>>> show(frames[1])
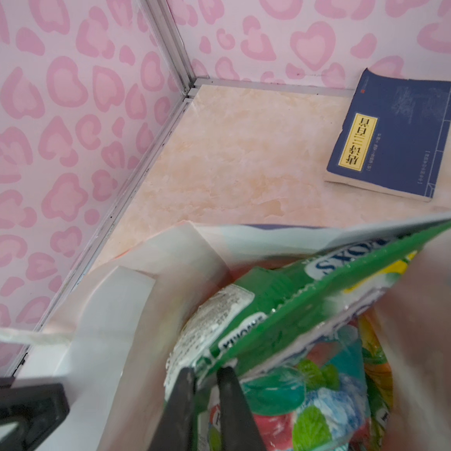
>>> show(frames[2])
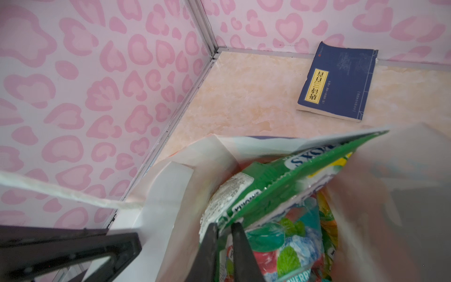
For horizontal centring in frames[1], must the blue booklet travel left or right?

left

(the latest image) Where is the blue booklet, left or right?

right

